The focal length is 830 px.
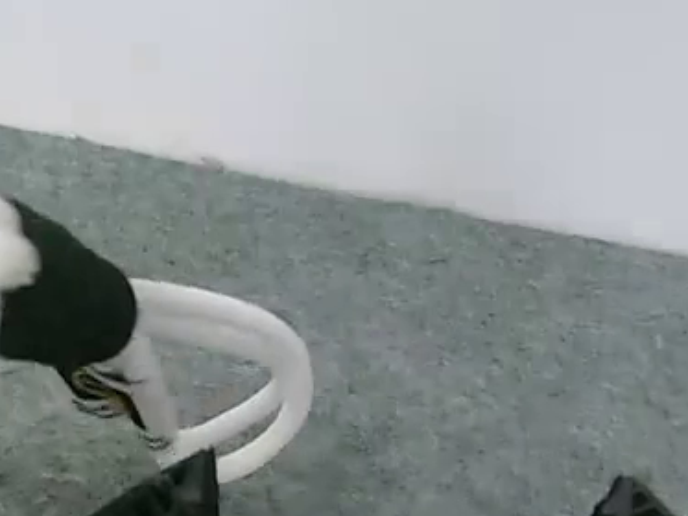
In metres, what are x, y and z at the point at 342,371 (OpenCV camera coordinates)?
(-0.001, 0.047, 0.341)

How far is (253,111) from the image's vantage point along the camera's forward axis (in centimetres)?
39.3

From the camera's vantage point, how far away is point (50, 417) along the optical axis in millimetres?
299

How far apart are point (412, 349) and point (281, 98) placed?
13.1 cm

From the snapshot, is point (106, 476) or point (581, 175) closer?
point (106, 476)

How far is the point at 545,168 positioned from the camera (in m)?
0.40

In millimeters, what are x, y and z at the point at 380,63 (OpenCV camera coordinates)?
(16, -85, 374)

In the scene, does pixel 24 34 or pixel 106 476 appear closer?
pixel 106 476

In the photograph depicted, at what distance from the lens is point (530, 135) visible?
392 mm

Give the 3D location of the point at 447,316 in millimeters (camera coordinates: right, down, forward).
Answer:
(46, 26, 373)

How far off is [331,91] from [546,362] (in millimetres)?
155

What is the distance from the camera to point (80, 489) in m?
0.28

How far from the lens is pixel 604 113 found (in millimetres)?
381

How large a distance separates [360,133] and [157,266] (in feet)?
0.38

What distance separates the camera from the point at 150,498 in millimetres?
114

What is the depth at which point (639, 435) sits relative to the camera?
35.0cm

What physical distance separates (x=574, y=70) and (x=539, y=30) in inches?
0.98

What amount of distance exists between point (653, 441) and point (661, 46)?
16.3 centimetres

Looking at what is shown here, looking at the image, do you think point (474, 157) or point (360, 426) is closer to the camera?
point (360, 426)

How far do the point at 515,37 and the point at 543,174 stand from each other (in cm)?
7.3

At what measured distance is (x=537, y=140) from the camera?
393mm
